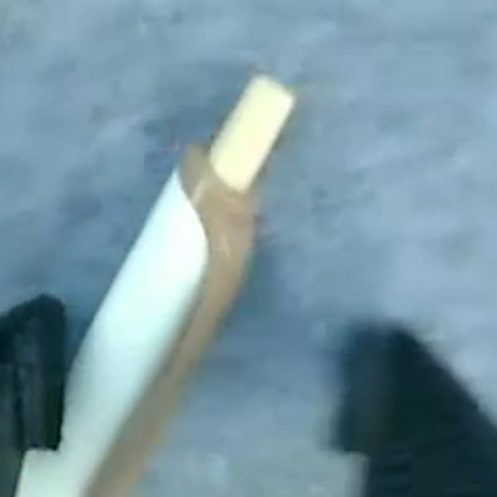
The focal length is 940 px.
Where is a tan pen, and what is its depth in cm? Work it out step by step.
Location: (157, 278)
Edge pixels: (84, 340), (181, 392)
Size in the image = sqrt((181 - 84)^2 + (392 - 340)^2) = 110 px
True size: about 1.4 cm
Depth = focal length * true size / size in the image = 940 * 1.4 / 110 = 12.0 cm
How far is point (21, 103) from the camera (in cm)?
11.1
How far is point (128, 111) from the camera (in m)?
0.11
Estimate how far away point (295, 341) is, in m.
0.12
